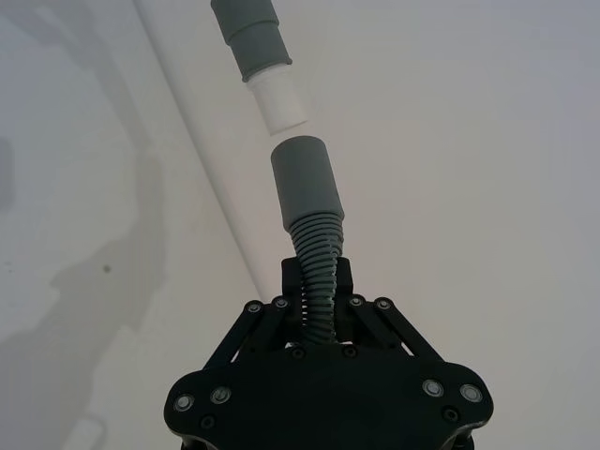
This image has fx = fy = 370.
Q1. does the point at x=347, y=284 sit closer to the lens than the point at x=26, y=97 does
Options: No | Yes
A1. Yes

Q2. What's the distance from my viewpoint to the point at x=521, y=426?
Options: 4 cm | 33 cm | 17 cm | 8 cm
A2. 33 cm

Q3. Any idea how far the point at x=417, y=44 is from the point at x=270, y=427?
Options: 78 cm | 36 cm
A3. 36 cm

